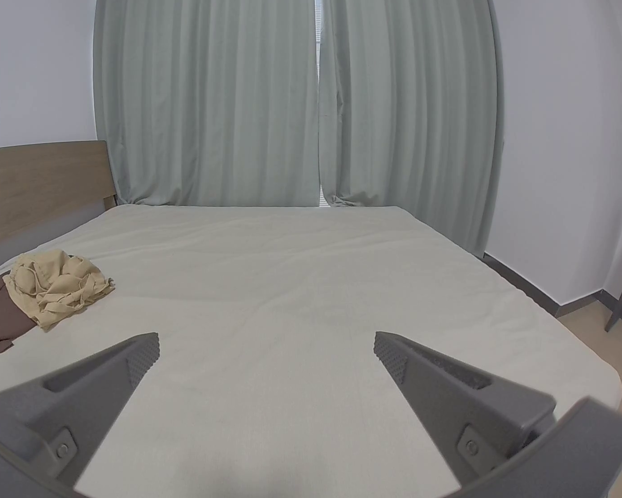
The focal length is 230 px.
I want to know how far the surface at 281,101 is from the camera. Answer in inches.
~46.1in
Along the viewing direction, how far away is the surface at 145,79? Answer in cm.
~96.7cm
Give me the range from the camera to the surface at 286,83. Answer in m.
~1.127m
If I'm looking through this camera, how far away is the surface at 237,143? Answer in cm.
~123.4cm
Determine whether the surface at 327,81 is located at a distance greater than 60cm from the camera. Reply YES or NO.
YES
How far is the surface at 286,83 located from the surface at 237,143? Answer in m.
~0.459m
